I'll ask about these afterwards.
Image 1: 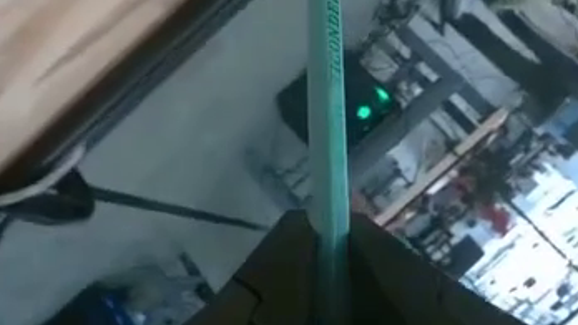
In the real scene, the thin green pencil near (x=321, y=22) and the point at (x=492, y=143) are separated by 10.3 feet, point to point.
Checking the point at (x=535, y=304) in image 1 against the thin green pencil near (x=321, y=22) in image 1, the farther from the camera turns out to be the point at (x=535, y=304) in image 1.
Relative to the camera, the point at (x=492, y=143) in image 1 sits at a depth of 10.0 feet.
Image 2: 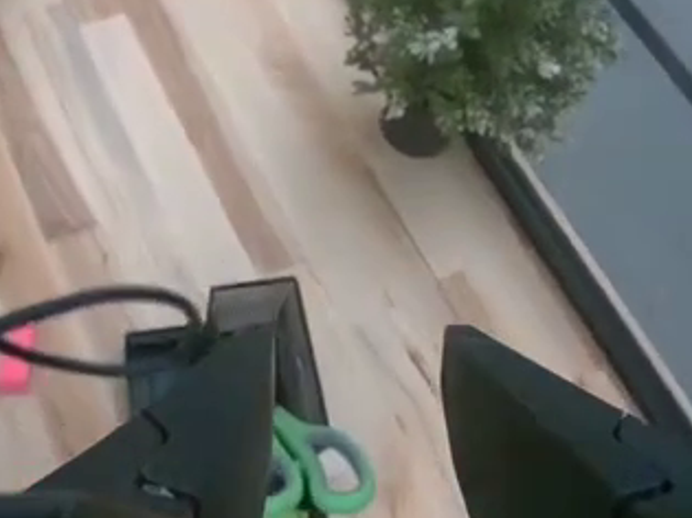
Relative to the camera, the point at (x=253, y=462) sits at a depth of 0.3 feet.
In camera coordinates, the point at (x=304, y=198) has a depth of 1.9 feet.
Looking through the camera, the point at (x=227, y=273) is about 1.7 feet away.
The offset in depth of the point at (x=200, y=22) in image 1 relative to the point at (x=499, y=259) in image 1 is -8.9 feet.
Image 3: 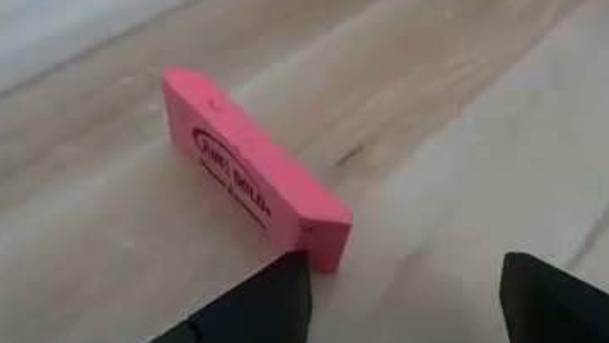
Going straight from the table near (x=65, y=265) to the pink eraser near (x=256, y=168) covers 0.1 feet.
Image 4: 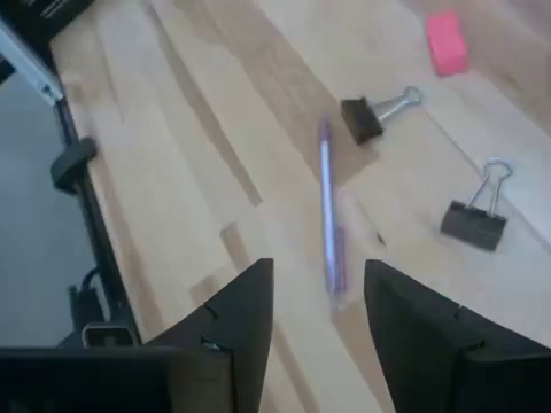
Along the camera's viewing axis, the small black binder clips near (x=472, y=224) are 0.7 feet out.
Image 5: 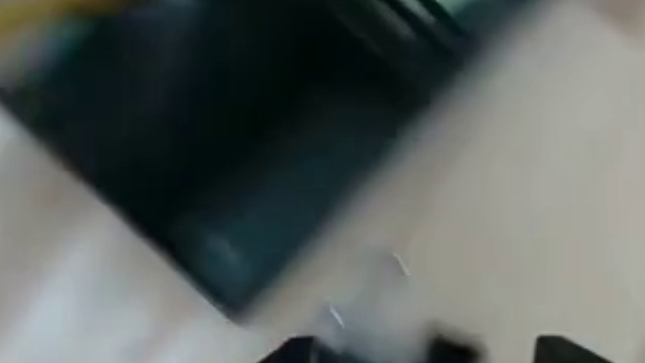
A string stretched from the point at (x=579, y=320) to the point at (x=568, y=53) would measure 0.3 feet.
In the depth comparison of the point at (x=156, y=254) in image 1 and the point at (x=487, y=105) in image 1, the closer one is the point at (x=487, y=105) in image 1.
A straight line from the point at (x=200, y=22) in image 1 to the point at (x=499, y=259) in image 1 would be 10.1 feet long.
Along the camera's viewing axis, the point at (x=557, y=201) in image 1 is 10.0 feet out.
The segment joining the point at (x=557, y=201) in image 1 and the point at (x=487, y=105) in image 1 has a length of 2.2 feet.
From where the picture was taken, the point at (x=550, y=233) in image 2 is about 2.0 feet away.
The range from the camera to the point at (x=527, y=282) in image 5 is 0.7 feet.
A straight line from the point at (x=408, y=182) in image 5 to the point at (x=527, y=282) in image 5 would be 0.2 feet long.
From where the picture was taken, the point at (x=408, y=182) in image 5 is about 0.8 feet away.
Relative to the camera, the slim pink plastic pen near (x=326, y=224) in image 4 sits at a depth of 0.8 feet.
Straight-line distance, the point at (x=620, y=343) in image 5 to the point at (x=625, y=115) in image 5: 0.3 feet.
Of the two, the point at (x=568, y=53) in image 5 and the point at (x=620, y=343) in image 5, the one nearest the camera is the point at (x=620, y=343) in image 5.
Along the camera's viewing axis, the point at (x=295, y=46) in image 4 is 1.0 feet out.
